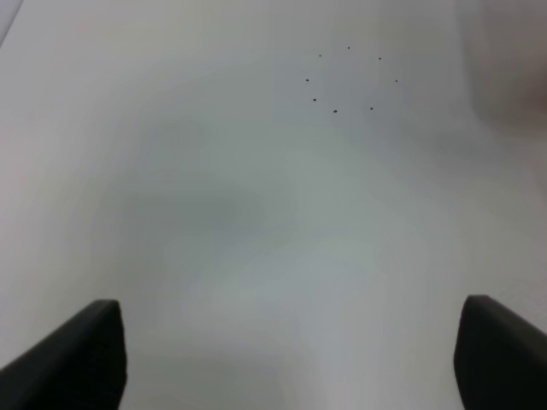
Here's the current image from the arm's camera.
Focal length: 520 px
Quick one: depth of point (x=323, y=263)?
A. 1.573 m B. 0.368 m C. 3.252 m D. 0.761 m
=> B
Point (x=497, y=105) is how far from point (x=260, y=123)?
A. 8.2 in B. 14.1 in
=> A
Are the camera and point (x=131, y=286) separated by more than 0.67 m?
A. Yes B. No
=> B
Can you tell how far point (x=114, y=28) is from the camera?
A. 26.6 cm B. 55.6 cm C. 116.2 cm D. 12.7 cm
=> B
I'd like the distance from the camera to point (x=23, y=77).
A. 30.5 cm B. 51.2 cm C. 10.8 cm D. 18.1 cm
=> B
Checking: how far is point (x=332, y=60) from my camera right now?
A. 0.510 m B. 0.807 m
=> A
